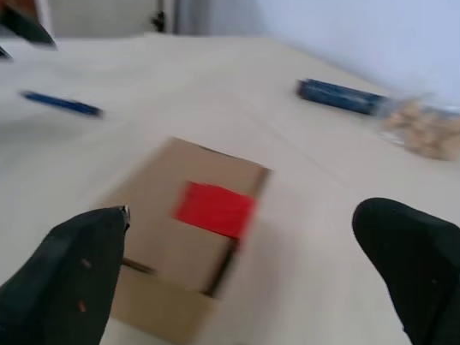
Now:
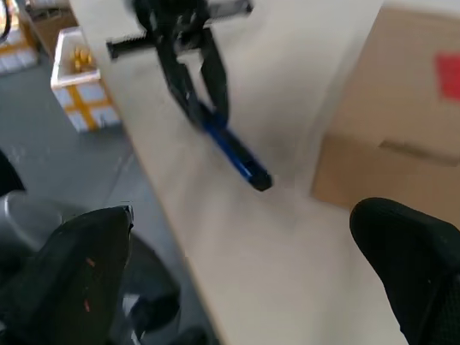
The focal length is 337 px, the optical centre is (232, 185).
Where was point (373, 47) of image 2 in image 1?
[167, 175]
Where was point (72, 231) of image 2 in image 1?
on the gripper
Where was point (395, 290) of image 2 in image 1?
on the gripper
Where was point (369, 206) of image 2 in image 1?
on the gripper
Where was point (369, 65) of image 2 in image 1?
[156, 190]
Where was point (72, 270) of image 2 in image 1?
on the gripper
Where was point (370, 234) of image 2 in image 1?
on the gripper
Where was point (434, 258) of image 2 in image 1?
on the gripper
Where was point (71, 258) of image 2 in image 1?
on the gripper
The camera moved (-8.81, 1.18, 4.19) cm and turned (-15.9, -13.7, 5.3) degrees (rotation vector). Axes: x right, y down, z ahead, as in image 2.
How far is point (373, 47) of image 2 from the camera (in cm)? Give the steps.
Match in image 1: (167, 175)
Lens distortion: small
Corrected for the turn = (167, 175) rotated by (15.9, 13.7, -5.3) degrees = (243, 81)
Disparity in x = 243 − 373 = -130 px
Pixels from centre = 243 − 232 = 11 px
Depth = (focal length × move right − pixels from centre × move ahead) ÷ disparity = (337 × (-8.81) − 11 × 4.19) ÷ (-130) = (-2968.97 − 46.09) ÷ (-130) = -3015.06 ÷ (-130) = 23.2 cm
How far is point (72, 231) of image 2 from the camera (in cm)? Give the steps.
Match in image 1: it moves with the camera, so can't triangulate
Estimated depth ≈ 7.4 cm
